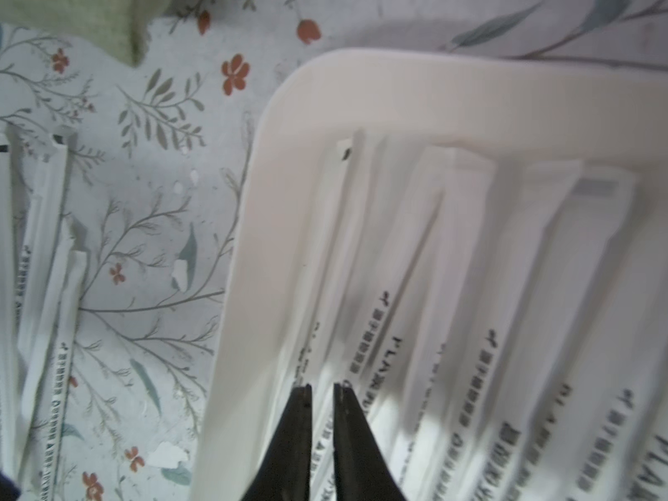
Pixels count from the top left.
(1) From the camera, how far is pixel (117,426)? Round it. Answer in a sentence.
Solution: Pixel (117,426) has a depth from the camera of 17 centimeters.
(2) From the camera, how far is pixel (575,377)? Round it. Answer in a sentence.
Solution: Pixel (575,377) has a depth from the camera of 9 centimeters.
(3) From the camera, how far is pixel (31,326)? Round it. Answer in a sentence.
Solution: Pixel (31,326) has a depth from the camera of 18 centimeters.
(4) From the camera, how far is pixel (398,297)? Round it. Answer in a sentence.
Solution: Pixel (398,297) has a depth from the camera of 11 centimeters.
(5) From the camera, how far is pixel (323,351)? Round it. Answer in a sentence.
Solution: Pixel (323,351) has a depth from the camera of 12 centimeters.
(6) From the camera, how far is pixel (501,261)? Round it. Answer in a sentence.
Solution: Pixel (501,261) has a depth from the camera of 10 centimeters.
(7) the depth at pixel (283,351)? Round it. Answer in a sentence.
Solution: The estimated depth of pixel (283,351) from the camera is 13 centimeters.
